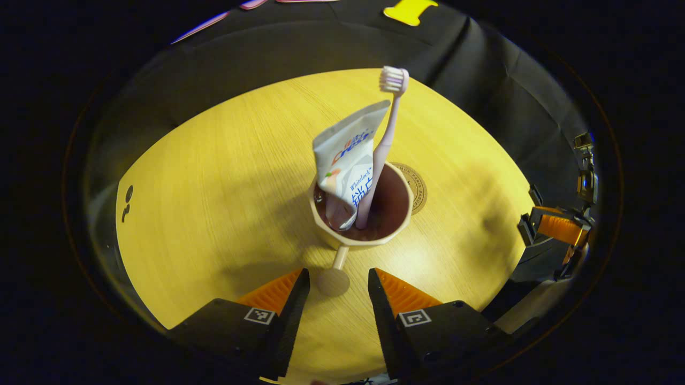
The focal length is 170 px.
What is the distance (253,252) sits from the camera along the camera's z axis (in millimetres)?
186

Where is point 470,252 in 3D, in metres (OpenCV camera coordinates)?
(0.211, 0.104, 0.210)

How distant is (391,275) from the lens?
0.131m

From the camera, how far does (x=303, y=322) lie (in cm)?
15.5

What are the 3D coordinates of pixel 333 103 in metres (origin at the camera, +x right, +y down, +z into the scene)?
(-0.019, -0.225, 0.313)

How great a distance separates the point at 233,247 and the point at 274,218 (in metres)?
0.075

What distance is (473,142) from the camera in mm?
326

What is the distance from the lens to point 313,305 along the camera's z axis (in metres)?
0.169

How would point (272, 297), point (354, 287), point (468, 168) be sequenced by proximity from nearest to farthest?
point (272, 297) < point (354, 287) < point (468, 168)

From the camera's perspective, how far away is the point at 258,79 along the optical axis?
0.290 meters

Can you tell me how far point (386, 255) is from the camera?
0.204 metres

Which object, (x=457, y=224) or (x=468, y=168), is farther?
(x=468, y=168)

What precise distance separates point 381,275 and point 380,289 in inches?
0.95

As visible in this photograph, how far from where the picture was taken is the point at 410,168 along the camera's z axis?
262 mm

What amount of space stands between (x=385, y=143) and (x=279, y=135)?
0.214 m

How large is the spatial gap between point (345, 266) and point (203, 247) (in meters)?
0.203

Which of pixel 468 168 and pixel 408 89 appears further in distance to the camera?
pixel 408 89

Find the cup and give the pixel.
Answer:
(394, 207)
